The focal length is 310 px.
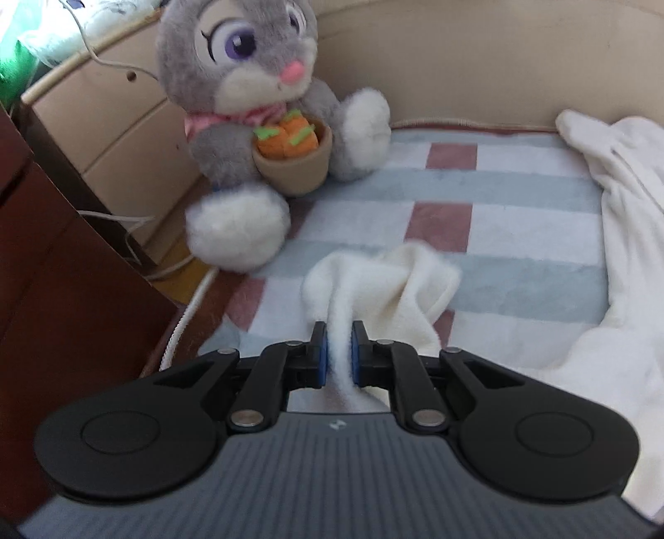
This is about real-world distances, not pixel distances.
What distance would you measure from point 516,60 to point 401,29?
0.149m

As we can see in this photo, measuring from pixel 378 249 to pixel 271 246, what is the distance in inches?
4.31

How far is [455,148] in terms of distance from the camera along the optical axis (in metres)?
0.366

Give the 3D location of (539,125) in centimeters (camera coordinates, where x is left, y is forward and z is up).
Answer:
(-27.6, 32.1, 20.4)

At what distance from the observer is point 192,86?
0.790 feet

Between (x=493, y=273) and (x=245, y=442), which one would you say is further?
(x=493, y=273)

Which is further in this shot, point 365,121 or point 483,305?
point 365,121

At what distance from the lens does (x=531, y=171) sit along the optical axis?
0.983 ft

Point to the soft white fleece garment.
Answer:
(386,278)

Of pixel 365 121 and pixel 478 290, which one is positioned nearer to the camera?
pixel 478 290

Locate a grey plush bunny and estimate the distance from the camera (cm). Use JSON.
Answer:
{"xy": [257, 116], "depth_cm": 28.0}

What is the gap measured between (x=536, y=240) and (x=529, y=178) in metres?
0.098

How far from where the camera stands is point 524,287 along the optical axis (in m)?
0.225

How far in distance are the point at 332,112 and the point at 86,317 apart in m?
0.307

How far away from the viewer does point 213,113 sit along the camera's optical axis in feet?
0.887

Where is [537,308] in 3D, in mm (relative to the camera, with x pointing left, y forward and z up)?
(-159, 210, -26)

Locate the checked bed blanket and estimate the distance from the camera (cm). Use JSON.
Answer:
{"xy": [519, 232], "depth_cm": 25.8}

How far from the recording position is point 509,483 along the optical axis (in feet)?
0.133

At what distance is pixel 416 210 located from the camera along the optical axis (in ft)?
1.044

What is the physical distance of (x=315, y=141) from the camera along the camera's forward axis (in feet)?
0.962
